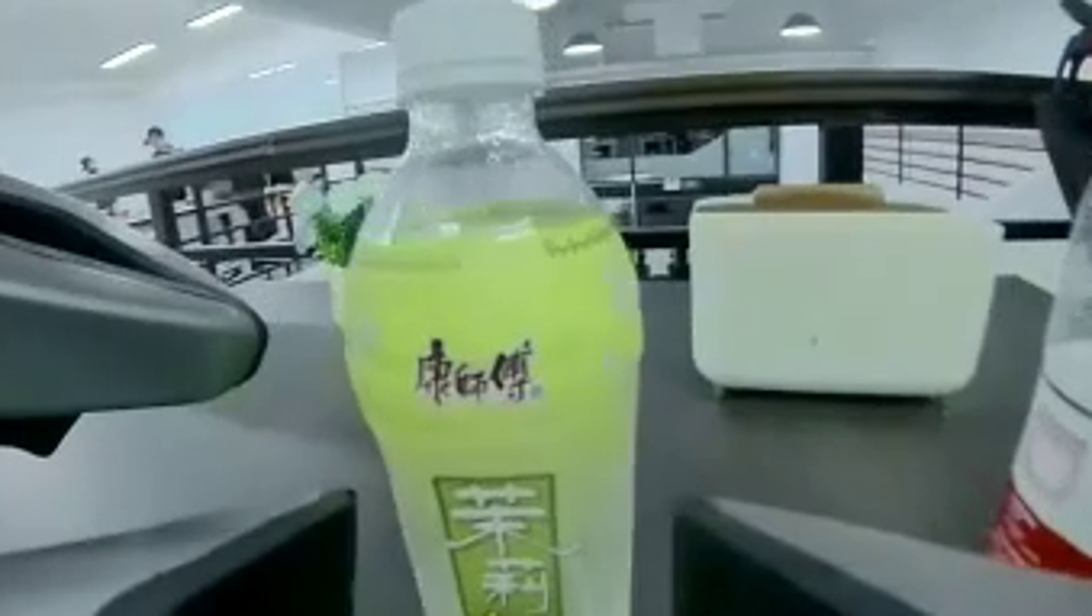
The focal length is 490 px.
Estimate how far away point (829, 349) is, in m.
0.291
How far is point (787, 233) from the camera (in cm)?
29.6
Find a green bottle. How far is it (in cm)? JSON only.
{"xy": [494, 466], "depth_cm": 10.0}
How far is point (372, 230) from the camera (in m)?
0.105
